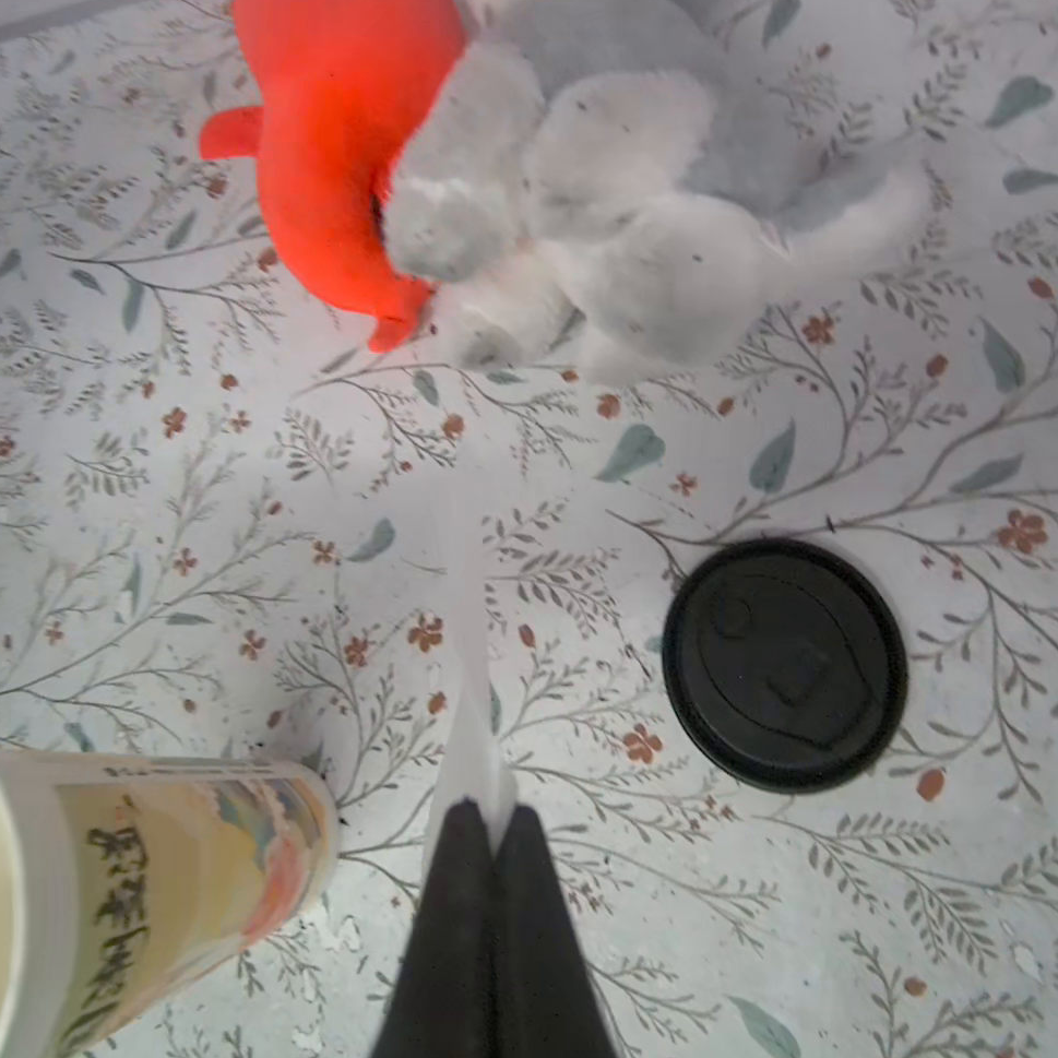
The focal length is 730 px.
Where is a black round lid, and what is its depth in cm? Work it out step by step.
Position in the image: (780, 645)
Edge pixels: (664, 665), (906, 665)
Apparent size = 906 - 664 = 242 px
Real size ≈ 9.1 cm
Distance from the camera = focal length × real size / apparent size = 730 × 9.1 / 242 = 27.5 cm
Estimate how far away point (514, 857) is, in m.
0.082
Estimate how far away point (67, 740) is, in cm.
38.1
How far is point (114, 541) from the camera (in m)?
0.413
